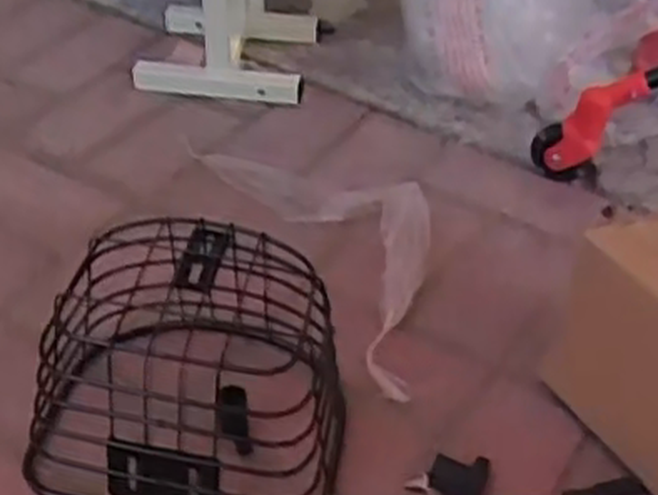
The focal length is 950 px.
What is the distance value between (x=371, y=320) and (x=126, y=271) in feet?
0.785

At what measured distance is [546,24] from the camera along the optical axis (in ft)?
3.335

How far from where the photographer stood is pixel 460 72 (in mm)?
1073

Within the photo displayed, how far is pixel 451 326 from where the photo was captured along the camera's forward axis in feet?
2.898

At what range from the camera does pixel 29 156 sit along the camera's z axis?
991 millimetres

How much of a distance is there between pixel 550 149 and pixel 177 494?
552 mm

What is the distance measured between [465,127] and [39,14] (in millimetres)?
507

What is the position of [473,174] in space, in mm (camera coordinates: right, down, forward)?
(156, -77, 1051)

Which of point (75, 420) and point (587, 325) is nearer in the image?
point (75, 420)

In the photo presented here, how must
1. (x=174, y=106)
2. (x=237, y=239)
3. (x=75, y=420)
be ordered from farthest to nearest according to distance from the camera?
(x=174, y=106) > (x=237, y=239) > (x=75, y=420)

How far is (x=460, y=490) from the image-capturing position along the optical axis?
0.728m

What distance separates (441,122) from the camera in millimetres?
1105

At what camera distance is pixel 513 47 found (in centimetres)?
100.8

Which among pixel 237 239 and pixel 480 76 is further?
pixel 480 76

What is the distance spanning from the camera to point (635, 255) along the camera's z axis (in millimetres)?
709

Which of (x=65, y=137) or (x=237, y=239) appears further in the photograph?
(x=65, y=137)

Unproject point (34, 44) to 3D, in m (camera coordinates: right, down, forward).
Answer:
(-0.330, -0.225, 1.093)

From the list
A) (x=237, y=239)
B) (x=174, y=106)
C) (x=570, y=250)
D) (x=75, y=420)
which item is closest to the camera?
(x=75, y=420)

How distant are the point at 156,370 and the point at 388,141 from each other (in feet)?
1.667

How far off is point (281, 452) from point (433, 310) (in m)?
0.273

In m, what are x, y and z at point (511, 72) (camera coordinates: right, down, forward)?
(0.193, -0.182, 1.038)

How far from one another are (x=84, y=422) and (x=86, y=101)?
0.490 meters

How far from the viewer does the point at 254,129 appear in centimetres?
108.5
